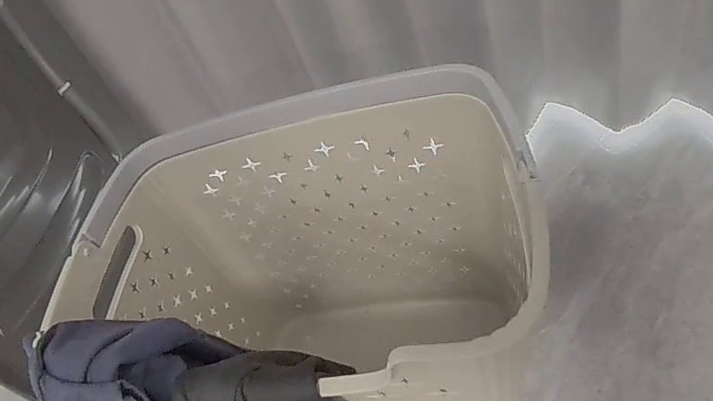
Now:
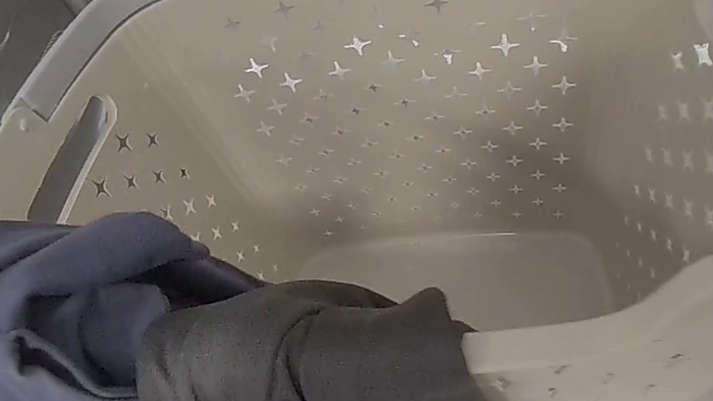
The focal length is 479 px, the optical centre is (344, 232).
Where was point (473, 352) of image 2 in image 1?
[325, 384]
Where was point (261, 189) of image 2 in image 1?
[245, 277]
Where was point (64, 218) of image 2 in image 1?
[113, 312]
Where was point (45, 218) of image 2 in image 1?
[103, 313]
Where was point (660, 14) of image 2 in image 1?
[493, 165]
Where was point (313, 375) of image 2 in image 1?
[254, 398]
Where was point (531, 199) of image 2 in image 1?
[446, 277]
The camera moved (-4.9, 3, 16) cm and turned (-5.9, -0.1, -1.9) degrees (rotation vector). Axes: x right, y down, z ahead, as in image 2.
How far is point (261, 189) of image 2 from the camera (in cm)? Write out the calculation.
In image 1: (245, 277)
Lens distortion: small
Without the rotation = (245, 277) rotated by (5.9, 0.1, 1.9) degrees = (246, 224)
Disparity in y = 224 − 189 = 35 px
Pixels from centre = 224 − 232 = -8 px
Depth = (focal length × move down − pixels from centre × move ahead) ÷ disparity = (479 × 3 − (-8) × 16) ÷ 35 = (1437 − (-128)) ÷ 35 = 1565 ÷ 35 = 44.7 cm
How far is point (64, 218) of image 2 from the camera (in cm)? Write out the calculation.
In image 1: (113, 312)
Lens distortion: too large to triangulate
Estimated depth ≈ 25.6 cm
